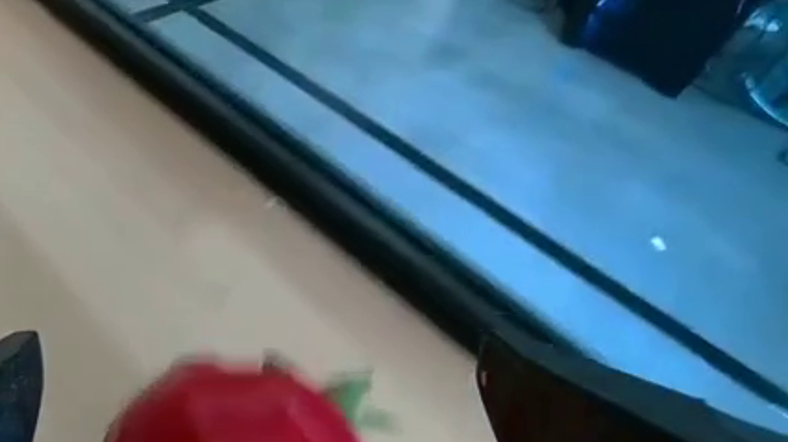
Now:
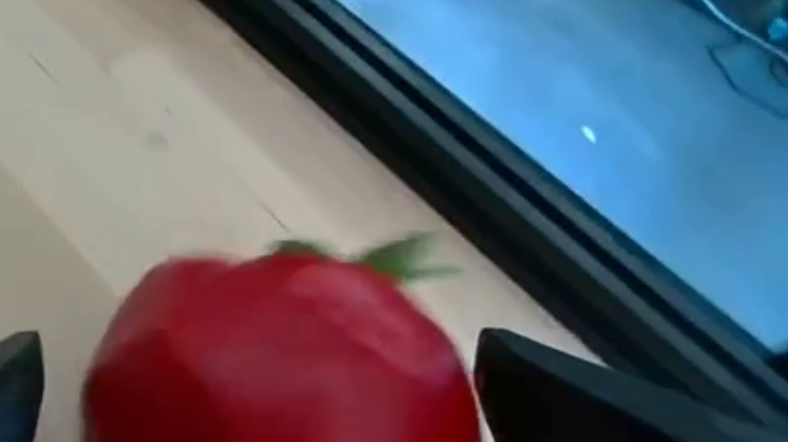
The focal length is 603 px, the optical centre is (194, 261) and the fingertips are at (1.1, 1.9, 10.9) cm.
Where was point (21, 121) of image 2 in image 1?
[109, 287]
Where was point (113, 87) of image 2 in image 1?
[186, 258]
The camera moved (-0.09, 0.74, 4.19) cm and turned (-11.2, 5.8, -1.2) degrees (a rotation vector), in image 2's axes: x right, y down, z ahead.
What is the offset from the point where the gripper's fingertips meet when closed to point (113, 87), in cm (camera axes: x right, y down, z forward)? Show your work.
In image 1: (186, 258)
Lens distortion: small
Without the rotation = (186, 258) rotated by (11.2, -5.8, 1.2) degrees = (125, 137)
Parallax in y = 137 - 87 = 50 px
Pixels from centre = 137 - 261 = -124 px
Depth = (focal length · move down - pixels from centre · move ahead) / parallax = (603 · 0.74 - (-124) · 4.19) / 50 = (446.22 - (-519.56)) / 50 = 965.78 / 50 = 19.3 cm
Right of the camera = (x - centre x) · depth / focal length = (113 - 194) · 19.3 / 603 = -2.6 cm
Down from the camera = (y - centre y) · depth / focal length = (87 - 261) · 19.3 / 603 = -5.6 cm
Offset = (right, down, depth) - fingertips = (-2.6, -5.6, 19.3) - (1.1, 1.9, 10.9) = (-3.7, -7.5, 8.4) cm
Between the fingers? no
